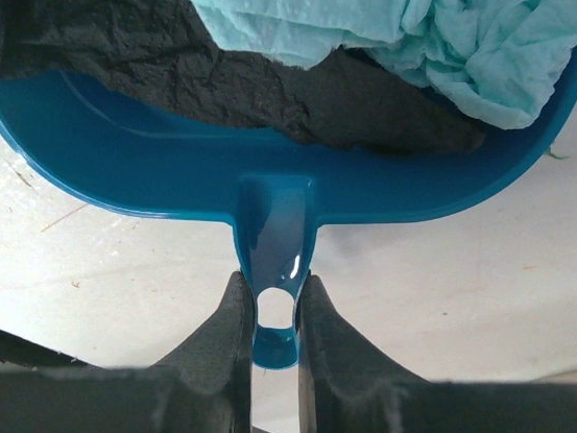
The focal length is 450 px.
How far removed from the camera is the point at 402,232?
0.160 m

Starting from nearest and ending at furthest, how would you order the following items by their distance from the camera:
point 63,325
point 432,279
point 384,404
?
point 384,404 < point 432,279 < point 63,325

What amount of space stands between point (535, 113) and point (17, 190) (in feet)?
0.489

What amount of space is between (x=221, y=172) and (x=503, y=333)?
0.573ft

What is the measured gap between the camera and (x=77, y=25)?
0.084 m

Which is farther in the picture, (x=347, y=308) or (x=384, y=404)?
(x=347, y=308)

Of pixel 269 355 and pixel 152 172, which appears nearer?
pixel 152 172

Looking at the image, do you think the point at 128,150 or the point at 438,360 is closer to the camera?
the point at 128,150

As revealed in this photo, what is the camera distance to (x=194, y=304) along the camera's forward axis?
0.662 feet

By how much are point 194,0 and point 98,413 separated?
0.069 m

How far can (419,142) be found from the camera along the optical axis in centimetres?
10.1

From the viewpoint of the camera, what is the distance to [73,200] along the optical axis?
150 mm

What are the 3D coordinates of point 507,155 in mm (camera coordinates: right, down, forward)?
(46, -13, 96)

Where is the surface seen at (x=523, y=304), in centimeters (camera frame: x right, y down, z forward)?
(10.3, 3.9, 19.7)

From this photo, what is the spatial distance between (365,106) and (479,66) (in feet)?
0.077

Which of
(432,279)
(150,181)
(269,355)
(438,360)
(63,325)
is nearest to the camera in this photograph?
(150,181)

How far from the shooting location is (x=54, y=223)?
0.160 m

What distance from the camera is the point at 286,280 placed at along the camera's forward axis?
0.420ft

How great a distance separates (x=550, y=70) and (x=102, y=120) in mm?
98

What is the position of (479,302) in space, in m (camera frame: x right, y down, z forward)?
(0.084, 0.038, 0.197)

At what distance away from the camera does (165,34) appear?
0.292 ft

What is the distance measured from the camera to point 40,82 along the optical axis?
9.8cm

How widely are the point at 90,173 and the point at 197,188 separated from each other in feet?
0.081
